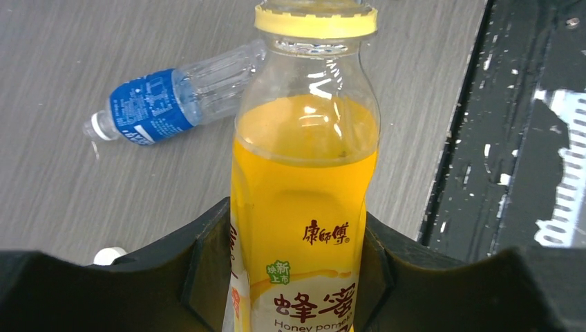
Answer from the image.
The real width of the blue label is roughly 65 mm.
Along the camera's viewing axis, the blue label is 285 mm out.
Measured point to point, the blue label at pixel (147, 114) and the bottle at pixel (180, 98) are 35 mm apart.
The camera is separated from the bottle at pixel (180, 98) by 285 mm.
